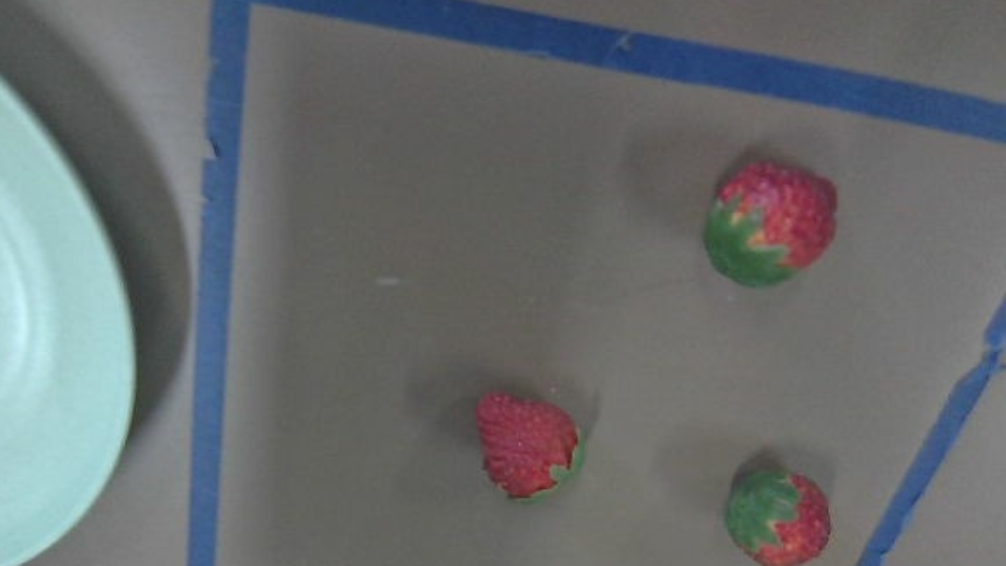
Determine the physical width of the strawberry at 771,216. Answer in cm.
=> 3.0 cm.
In three-dimensional space, how far apart are the plate at 14,356 and the strawberry at 771,216? Answer in cm.
=> 21.7 cm.
Which one is closer to the lens, the plate or the strawberry at 771,216, in this image?
=> The strawberry.
